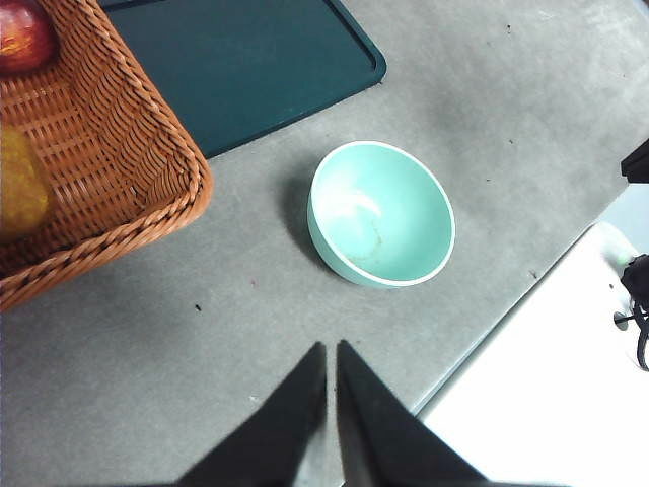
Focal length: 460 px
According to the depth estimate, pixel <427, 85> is 20 inches from the camera.
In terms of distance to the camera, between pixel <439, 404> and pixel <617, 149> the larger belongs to pixel <617, 149>.
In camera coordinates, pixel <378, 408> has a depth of 3 inches.
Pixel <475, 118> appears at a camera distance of 20 inches.
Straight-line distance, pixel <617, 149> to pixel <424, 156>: 12 inches.
